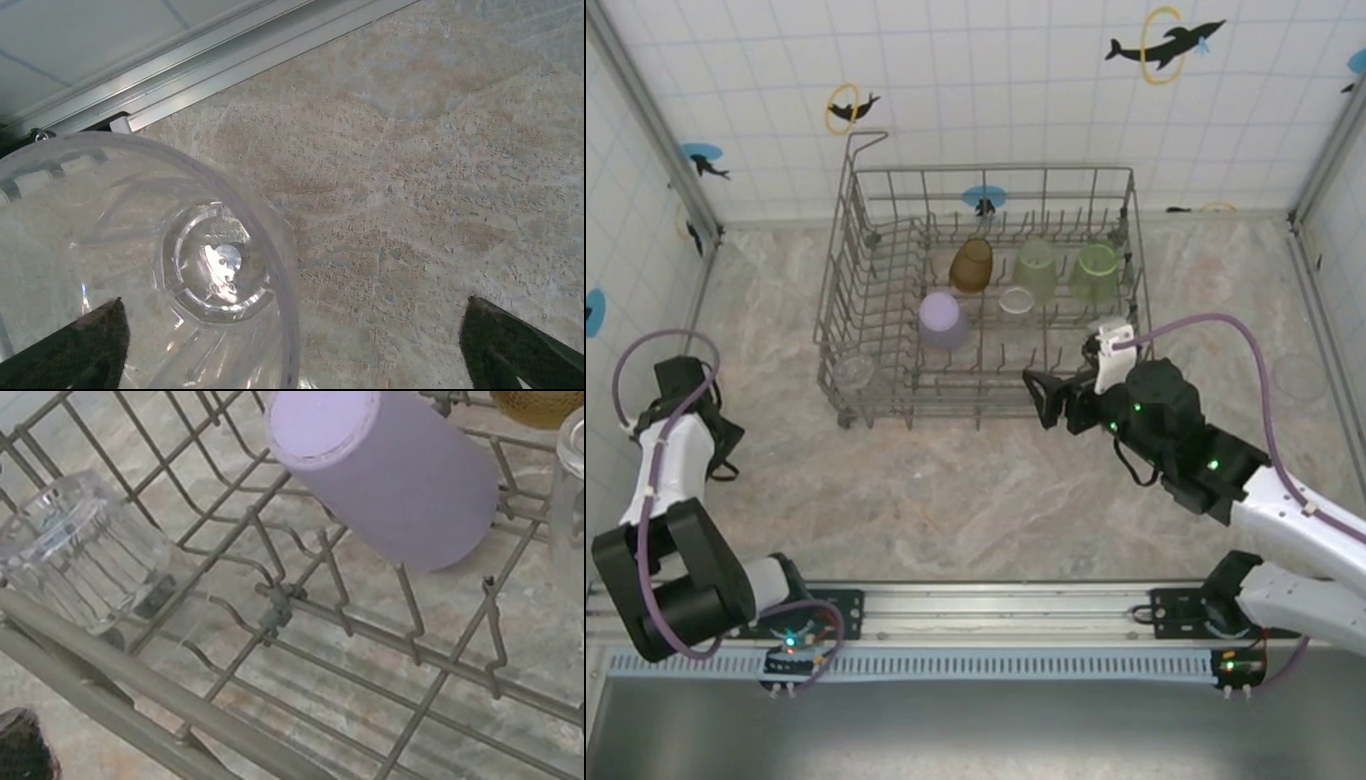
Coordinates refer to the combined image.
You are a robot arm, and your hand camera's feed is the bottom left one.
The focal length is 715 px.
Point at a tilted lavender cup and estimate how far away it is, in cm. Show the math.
Position in the image: (390, 477)
Edges: (336, 518), (427, 402)
Size in pixels = sqrt((427 - 336)^2 + (518 - 402)^2) = 147 px
Actual size: about 7.1 cm
Depth = focal length * actual size / size in pixels = 715 * 7.1 / 147 = 34.5 cm
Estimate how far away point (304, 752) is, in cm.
37.3
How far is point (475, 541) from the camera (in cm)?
39.7
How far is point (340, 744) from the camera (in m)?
0.371
